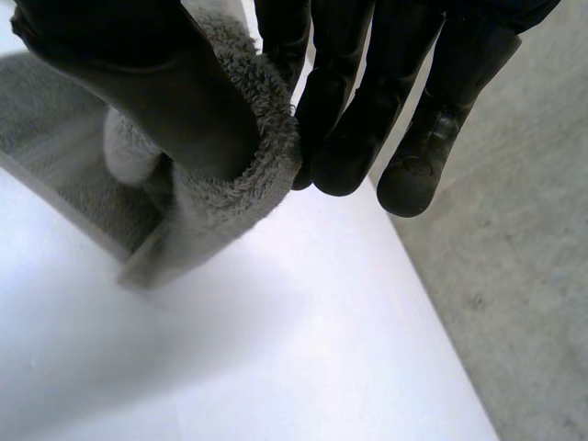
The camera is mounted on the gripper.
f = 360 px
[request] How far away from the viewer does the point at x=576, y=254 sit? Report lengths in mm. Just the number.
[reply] 539
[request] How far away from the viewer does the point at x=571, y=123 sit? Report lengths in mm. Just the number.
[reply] 555
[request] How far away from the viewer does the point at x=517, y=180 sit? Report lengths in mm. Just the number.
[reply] 596
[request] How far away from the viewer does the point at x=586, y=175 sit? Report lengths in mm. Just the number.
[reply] 538
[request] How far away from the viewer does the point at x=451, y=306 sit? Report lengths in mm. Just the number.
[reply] 648
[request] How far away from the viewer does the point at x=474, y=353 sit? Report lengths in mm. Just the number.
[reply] 617
